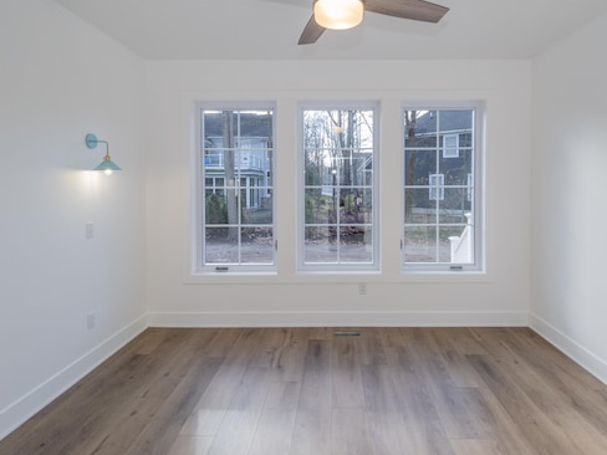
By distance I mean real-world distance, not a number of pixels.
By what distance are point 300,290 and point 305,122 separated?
165 centimetres

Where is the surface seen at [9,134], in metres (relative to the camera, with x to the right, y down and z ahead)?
(-1.62, -0.53, 2.17)

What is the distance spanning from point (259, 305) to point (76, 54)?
247 centimetres

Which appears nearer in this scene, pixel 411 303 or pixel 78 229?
pixel 78 229

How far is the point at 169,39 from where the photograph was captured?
2.96m

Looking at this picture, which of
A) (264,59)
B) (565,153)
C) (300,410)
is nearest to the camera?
(300,410)

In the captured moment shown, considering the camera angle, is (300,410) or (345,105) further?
(345,105)

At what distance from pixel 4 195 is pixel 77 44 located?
1204mm

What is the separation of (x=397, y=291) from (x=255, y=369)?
1.48 m

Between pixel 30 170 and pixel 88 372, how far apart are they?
1498 millimetres

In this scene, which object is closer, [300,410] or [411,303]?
[300,410]

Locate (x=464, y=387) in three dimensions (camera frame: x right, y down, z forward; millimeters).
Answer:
(1091, 1067, 2403)

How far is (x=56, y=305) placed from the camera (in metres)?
2.58

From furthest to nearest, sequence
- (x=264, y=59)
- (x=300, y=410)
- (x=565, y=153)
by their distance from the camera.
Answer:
(x=264, y=59) → (x=565, y=153) → (x=300, y=410)

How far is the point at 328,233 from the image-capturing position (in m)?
3.66

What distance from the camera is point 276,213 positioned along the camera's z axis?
140 inches

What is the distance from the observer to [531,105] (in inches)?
124

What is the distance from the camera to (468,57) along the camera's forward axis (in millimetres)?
3132

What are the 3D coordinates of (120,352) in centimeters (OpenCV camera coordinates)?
(-147, 101, 319)

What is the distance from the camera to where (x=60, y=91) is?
2.50m

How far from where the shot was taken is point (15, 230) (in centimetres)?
225

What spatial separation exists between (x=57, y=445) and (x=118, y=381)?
0.63 m

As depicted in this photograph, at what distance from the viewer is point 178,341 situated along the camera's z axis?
3350mm
